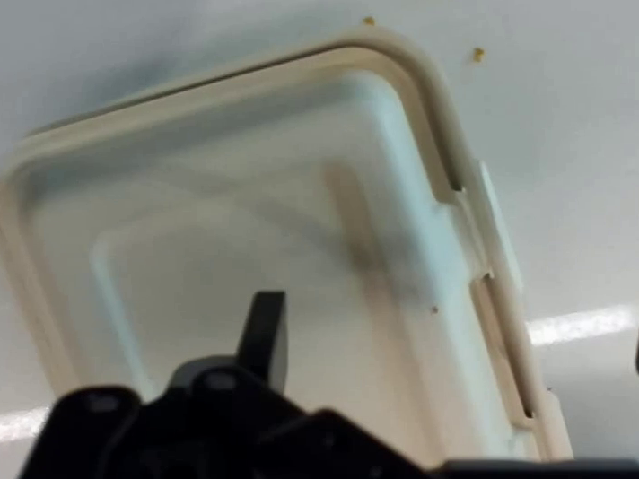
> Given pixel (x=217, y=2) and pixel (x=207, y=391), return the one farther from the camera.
pixel (x=217, y=2)
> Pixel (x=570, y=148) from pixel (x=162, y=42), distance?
roughly 168 millimetres
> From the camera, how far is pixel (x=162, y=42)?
roughly 258 millimetres
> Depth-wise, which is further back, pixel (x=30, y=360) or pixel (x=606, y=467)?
pixel (x=30, y=360)
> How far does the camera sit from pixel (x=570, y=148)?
roughly 269 millimetres
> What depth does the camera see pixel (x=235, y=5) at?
roughly 258 millimetres
